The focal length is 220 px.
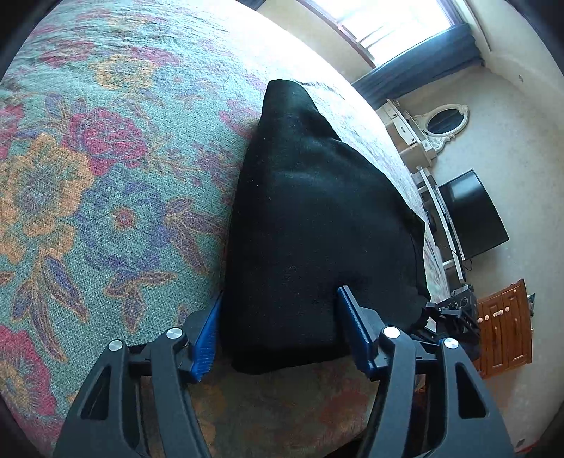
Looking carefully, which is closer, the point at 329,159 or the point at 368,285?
the point at 368,285

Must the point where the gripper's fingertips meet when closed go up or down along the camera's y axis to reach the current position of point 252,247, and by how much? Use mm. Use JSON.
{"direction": "up", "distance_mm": 28}

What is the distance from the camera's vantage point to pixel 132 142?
106 millimetres

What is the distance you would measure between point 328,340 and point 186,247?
0.293 ft

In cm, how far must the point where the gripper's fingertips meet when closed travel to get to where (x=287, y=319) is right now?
3.5

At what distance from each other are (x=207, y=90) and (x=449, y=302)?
16.03 inches

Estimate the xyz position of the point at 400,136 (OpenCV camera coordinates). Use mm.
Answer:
(1522, -1261, 2253)

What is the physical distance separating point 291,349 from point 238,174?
0.415 ft

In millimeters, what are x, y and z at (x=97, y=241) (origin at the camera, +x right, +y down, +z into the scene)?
(-90, 3, 76)

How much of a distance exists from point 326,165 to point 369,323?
0.135 metres

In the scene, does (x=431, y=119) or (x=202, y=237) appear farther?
(x=431, y=119)

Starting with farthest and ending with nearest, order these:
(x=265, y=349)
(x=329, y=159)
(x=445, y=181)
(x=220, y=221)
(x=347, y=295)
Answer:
(x=445, y=181) → (x=329, y=159) → (x=220, y=221) → (x=347, y=295) → (x=265, y=349)

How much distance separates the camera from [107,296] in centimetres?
7.2

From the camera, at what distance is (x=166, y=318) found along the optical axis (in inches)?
3.47

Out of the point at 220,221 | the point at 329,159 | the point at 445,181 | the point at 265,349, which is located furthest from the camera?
the point at 445,181

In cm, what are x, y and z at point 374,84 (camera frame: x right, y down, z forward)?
(137.6, -224.5, 240.1)

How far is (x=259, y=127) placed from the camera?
0.166 meters

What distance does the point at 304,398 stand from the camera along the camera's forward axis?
0.389 feet

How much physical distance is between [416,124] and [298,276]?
11.175ft

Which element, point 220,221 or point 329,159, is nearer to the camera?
point 220,221

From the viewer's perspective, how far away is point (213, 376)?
9.0cm

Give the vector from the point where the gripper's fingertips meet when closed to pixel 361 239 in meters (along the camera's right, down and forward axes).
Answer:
(0.061, -0.032, 0.028)

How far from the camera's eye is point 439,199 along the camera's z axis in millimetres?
1841

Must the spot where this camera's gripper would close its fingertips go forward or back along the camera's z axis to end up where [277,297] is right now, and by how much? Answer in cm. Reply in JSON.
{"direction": "back", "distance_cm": 3.1}

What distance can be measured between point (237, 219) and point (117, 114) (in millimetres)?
121

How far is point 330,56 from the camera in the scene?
87.77 inches

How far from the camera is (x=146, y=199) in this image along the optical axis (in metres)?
0.102
